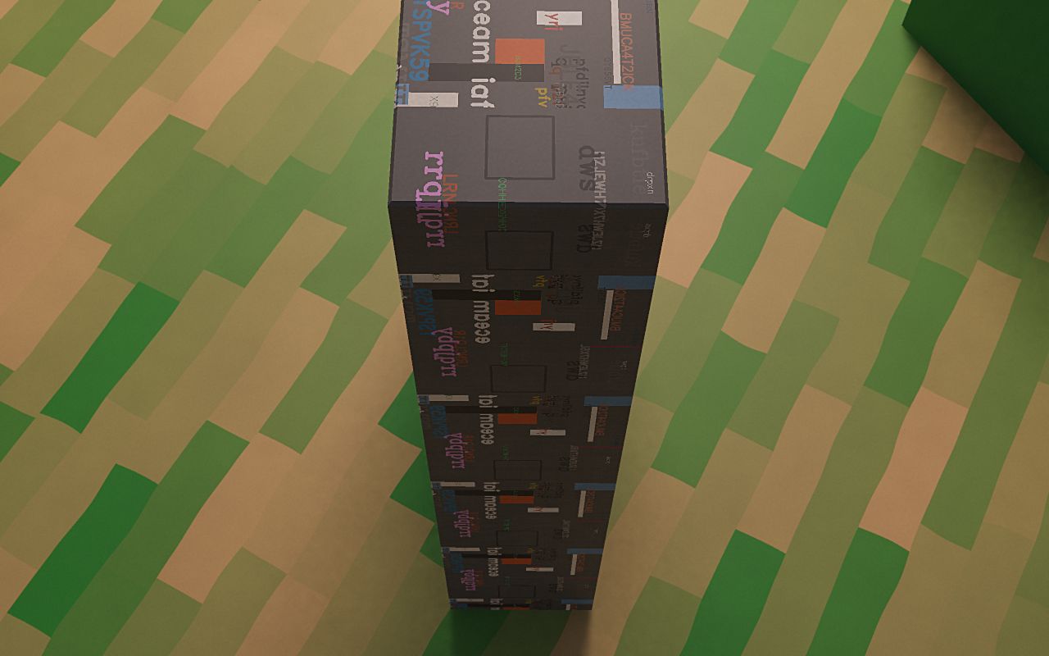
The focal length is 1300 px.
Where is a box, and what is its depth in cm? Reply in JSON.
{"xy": [526, 275], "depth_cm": 27.9}
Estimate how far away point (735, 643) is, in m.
0.506
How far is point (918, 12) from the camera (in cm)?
63.5
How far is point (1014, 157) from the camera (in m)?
0.614
